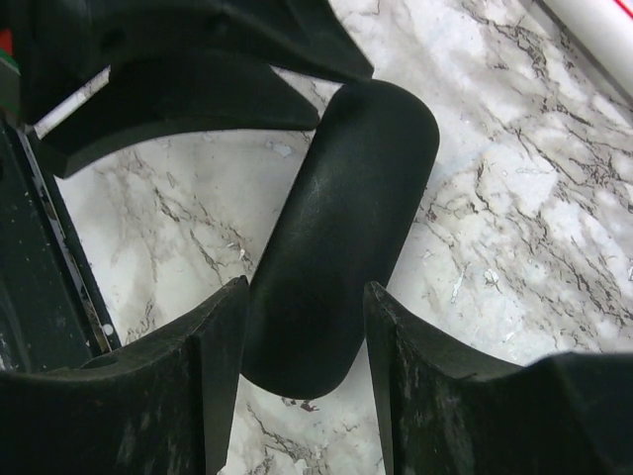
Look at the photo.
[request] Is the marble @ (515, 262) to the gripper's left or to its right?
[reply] Should be right.
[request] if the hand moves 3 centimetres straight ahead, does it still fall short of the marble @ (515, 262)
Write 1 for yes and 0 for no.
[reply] 1
